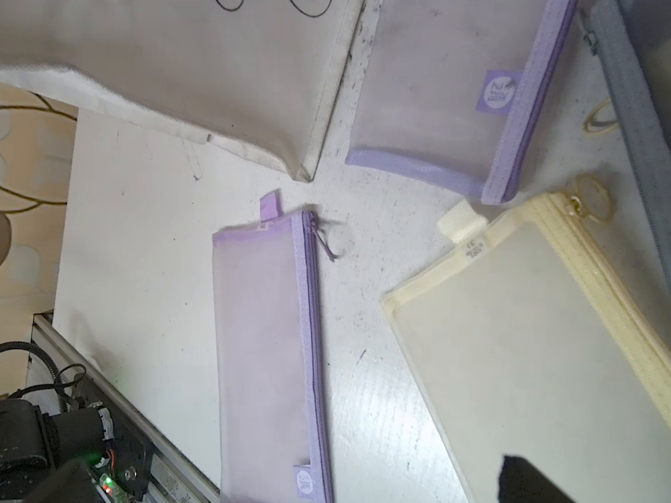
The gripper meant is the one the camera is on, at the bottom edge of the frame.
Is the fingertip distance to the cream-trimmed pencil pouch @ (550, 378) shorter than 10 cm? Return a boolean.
false
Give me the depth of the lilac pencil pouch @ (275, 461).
It's 31.9 cm away.
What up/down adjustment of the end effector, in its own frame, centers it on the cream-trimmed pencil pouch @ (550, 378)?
The gripper should go 5.4 cm down.
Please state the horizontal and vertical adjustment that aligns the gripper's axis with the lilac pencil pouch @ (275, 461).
The gripper should go 1.1 cm to the left and 19.0 cm down.
